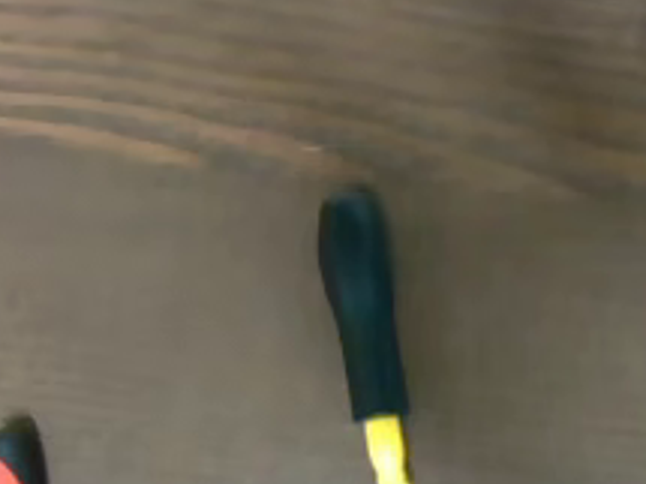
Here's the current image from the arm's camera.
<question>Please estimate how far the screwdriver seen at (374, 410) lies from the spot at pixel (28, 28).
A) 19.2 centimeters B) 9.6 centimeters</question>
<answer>A</answer>
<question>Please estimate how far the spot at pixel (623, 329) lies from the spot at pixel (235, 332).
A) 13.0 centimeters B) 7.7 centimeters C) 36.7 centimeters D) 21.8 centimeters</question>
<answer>A</answer>
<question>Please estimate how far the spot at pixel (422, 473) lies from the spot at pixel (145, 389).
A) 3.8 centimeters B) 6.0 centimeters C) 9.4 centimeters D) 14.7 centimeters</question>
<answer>C</answer>
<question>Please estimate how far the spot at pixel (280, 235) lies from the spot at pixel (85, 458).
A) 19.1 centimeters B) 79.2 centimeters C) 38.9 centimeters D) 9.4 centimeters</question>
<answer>D</answer>
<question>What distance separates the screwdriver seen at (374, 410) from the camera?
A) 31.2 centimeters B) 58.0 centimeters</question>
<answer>A</answer>
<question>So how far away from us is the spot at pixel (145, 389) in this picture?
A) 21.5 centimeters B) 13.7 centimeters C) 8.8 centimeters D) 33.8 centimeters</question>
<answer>D</answer>
